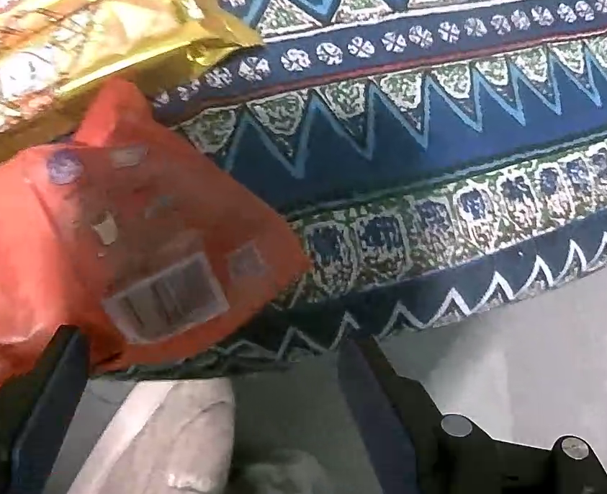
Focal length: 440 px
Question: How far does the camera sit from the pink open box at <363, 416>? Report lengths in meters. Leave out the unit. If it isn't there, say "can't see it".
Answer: can't see it

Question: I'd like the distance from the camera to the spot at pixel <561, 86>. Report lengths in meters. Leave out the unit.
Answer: 0.183

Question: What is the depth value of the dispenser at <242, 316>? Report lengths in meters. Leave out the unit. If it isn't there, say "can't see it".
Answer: can't see it

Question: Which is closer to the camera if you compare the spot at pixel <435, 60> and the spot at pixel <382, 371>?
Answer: spot at pixel <382, 371>

